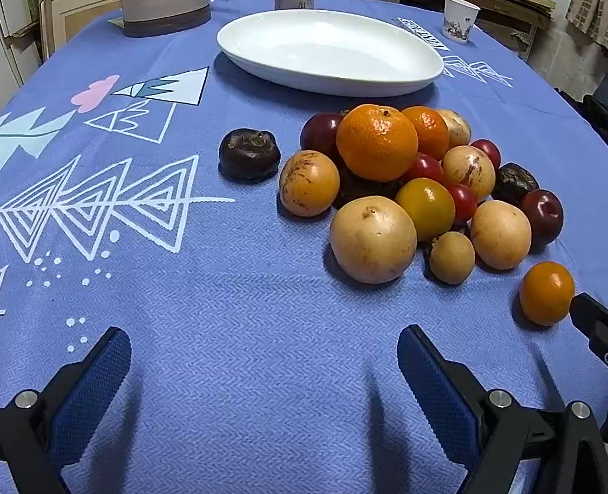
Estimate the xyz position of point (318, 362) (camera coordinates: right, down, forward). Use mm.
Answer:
(8, 53, 146)

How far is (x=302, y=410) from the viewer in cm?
13.2

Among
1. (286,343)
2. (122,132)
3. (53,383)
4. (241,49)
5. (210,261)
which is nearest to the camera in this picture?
(53,383)

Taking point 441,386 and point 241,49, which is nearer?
point 441,386

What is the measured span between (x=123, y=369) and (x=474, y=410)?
0.11 metres

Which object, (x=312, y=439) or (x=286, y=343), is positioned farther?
(x=286, y=343)

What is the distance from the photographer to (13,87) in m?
0.89

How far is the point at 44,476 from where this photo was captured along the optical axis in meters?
0.04

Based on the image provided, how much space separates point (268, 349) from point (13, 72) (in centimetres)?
162.8

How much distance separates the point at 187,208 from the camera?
195 mm

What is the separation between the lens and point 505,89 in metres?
0.38

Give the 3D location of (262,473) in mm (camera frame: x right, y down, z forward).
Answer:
(-14, 93, 113)

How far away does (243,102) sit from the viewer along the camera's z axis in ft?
0.91

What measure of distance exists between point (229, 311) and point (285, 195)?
0.231 ft

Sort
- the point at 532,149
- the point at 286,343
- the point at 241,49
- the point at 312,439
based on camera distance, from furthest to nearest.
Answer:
the point at 241,49, the point at 532,149, the point at 286,343, the point at 312,439

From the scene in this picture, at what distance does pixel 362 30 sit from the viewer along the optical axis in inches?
15.31

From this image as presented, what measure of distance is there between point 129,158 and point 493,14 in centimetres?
172.9

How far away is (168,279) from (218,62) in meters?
0.29

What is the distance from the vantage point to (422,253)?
190 millimetres

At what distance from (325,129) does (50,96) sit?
0.34 m

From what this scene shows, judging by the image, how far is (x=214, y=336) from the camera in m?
0.15

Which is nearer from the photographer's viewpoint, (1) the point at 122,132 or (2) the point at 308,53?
(1) the point at 122,132

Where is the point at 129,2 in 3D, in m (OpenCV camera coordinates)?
(-0.262, -0.388, 0.363)
